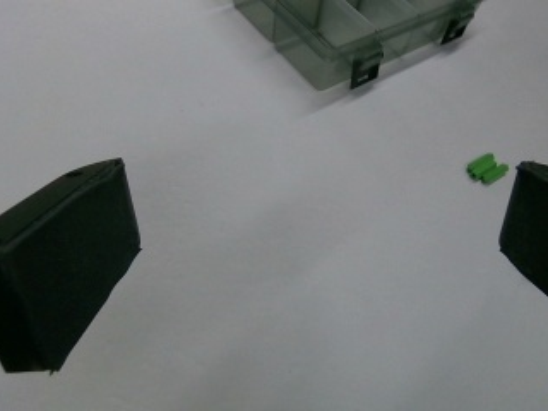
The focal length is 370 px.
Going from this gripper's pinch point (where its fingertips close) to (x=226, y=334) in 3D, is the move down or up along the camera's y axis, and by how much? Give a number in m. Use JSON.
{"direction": "down", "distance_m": 0.071}

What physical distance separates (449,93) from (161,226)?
0.254 m

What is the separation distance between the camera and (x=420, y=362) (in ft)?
0.636

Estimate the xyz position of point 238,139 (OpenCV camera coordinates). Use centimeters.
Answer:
(-2.4, -4.5, 25.7)

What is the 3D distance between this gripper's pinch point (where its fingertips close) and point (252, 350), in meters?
0.115

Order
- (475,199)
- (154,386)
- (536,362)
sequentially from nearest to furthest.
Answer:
(154,386) < (536,362) < (475,199)

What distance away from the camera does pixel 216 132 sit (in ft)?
0.849

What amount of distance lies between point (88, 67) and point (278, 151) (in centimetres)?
15.2

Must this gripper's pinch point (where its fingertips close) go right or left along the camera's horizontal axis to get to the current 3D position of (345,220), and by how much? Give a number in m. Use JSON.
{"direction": "right", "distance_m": 0.033}

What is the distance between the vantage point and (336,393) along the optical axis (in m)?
0.183

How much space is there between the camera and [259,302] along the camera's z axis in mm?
202

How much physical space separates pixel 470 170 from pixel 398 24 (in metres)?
0.122

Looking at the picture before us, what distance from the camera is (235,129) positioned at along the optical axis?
26.2 centimetres

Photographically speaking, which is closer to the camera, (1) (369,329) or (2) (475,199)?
(1) (369,329)

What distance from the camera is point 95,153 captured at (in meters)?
0.240

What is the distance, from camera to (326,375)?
18.6 cm

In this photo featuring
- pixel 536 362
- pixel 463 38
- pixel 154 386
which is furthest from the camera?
pixel 463 38

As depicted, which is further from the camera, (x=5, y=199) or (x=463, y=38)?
(x=463, y=38)

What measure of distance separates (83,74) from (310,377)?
252 millimetres

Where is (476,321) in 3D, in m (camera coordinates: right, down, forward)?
(0.118, 0.067, 0.208)

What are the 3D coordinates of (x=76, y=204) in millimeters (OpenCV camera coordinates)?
(-37, 0, 71)

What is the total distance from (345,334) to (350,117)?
0.160 metres

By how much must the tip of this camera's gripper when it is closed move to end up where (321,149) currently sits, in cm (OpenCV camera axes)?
(2.2, -3.4, 15.3)

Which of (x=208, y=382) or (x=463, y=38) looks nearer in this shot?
(x=208, y=382)

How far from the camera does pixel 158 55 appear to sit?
0.291 meters

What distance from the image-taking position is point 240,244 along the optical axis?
0.218m

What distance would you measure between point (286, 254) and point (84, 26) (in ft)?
0.794
